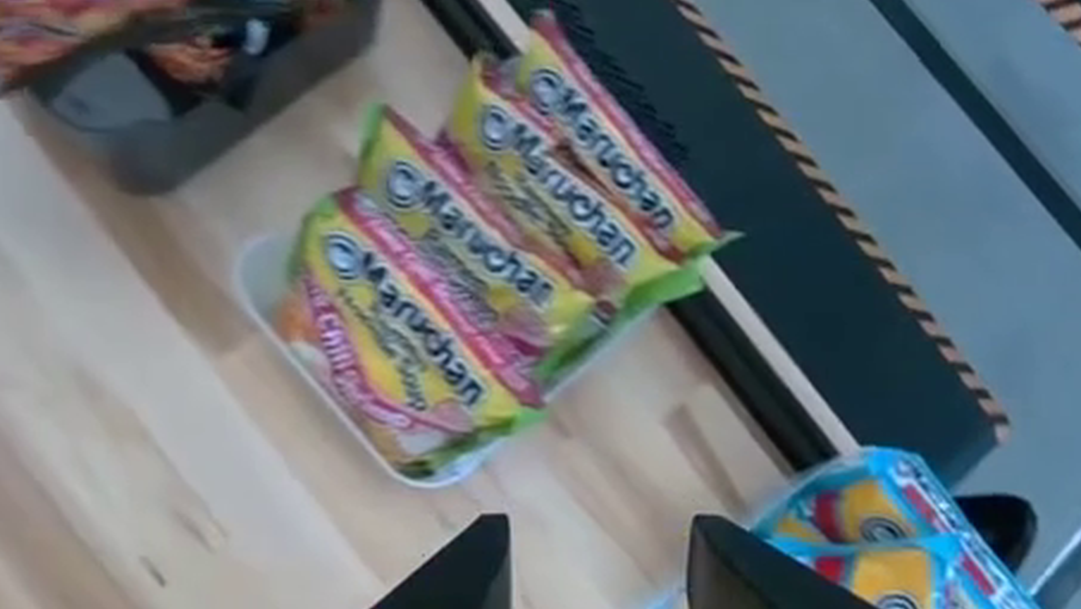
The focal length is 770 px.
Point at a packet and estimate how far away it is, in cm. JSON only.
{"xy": [433, 385], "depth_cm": 32.8}
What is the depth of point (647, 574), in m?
0.432
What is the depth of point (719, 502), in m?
0.448
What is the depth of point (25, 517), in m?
0.366
